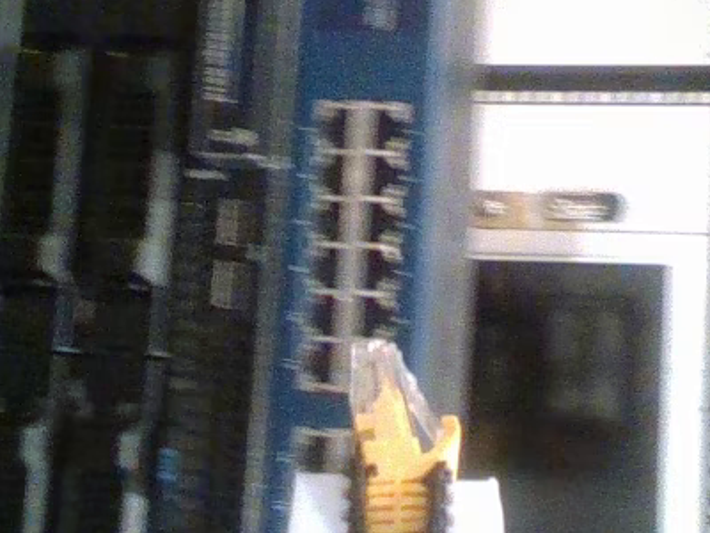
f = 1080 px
Query: Tell me the distance between the camera and point [639, 441]. Reply in plain English.
Result: I'd say 217.5 cm.
Query: Please compute the straight-line distance between point [639, 441] and point [238, 173]. Reply in plain English.
Result: Looks like 199.5 cm.
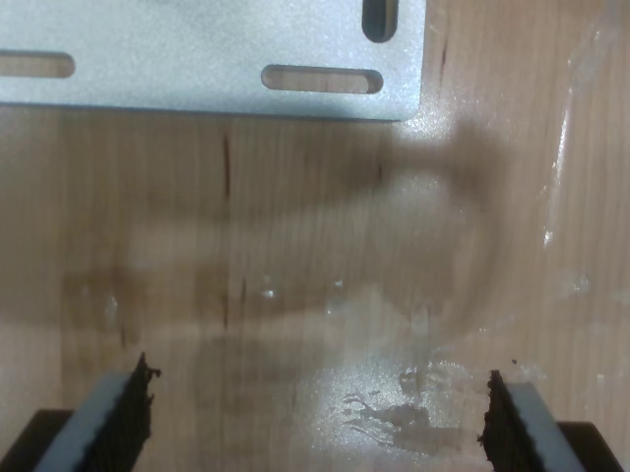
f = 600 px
Query: Tell me the distance between the camera and point [581, 18]. Reply in plain English.
Result: I'd say 16.5 cm.
Query: Please compute the straight-line distance between point [111, 252] and point [351, 343]. Reply in plain English.
Result: Looks like 7.1 cm.
